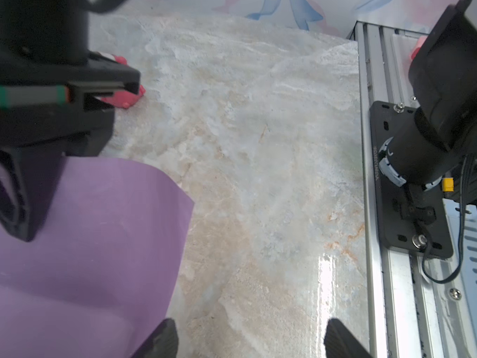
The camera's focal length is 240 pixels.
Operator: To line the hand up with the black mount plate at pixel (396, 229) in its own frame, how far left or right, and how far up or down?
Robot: 0.146 metres to the right; 0.053 metres down.
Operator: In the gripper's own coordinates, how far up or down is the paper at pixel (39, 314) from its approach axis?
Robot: 0.077 metres down.
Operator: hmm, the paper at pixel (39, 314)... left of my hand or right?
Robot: Left.
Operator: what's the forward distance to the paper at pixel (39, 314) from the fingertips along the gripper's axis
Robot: Approx. 0.064 metres.
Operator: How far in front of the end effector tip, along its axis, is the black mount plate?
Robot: Approx. 0.138 metres.
